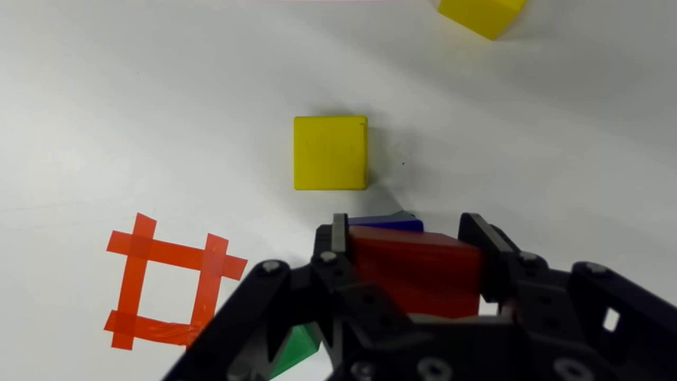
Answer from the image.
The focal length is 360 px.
Set the gripper width for the yellow cube at (330, 136): how wide is it, in cm? No need to be exact. -> approx. 5 cm
Say the depth of the green block at (302, 347). Use cm. No need to be exact. -> approx. 24 cm
